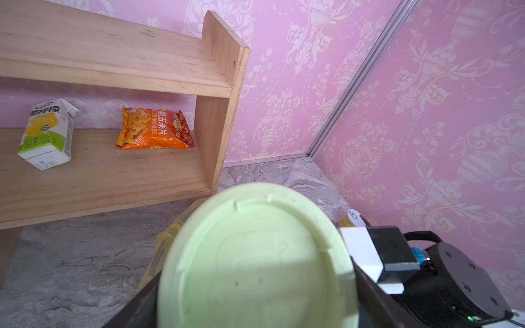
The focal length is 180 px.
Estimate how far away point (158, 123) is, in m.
0.41
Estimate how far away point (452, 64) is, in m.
0.56
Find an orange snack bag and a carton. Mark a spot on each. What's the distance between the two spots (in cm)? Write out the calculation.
Orange snack bag: pixel (155, 129), depth ≈ 39.7 cm
Carton: pixel (45, 133), depth ≈ 30.2 cm
Gap across the image ≈ 12.9 cm
Depth gap = 39.7 - 30.2 = 9.5 cm
Total distance = √(gap across the image² + depth gap²) = √(12.9² + 9.5²) = 16.0 cm
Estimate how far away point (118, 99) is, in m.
0.45
